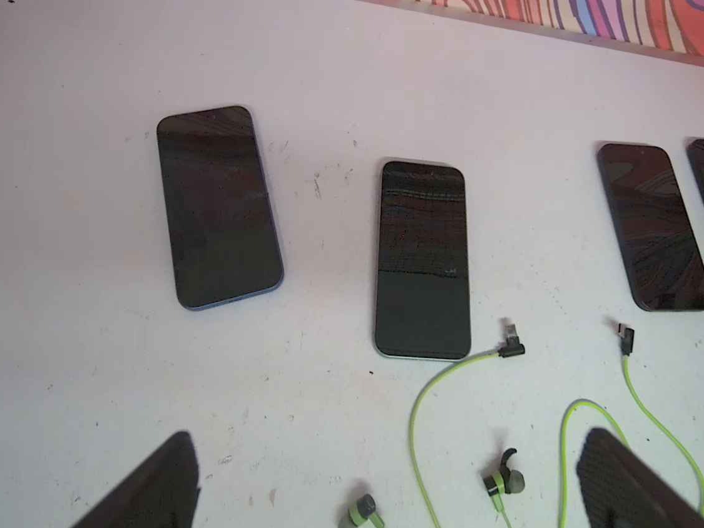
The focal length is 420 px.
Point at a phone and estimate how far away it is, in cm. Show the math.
Location: (228, 263)
Edge pixels: (202, 110), (233, 300)
Span in pixels = sqrt((233 - 202)^2 + (300 - 110)^2) = 193 px
Real span: about 14.7 cm
Depth = focal length * real span / span in pixels = 420 * 14.7 / 193 = 32.0 cm
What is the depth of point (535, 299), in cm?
33.0
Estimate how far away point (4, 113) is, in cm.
32.0
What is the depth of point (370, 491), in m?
0.261
